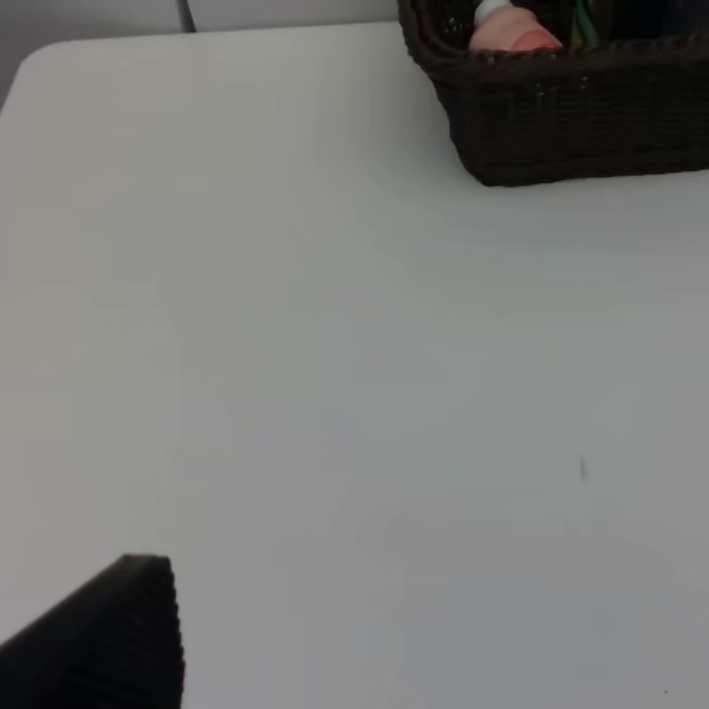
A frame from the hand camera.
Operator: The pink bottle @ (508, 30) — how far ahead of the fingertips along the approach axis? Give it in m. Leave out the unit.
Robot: 0.416
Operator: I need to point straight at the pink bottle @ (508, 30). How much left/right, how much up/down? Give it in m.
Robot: right 0.027, then up 0.048
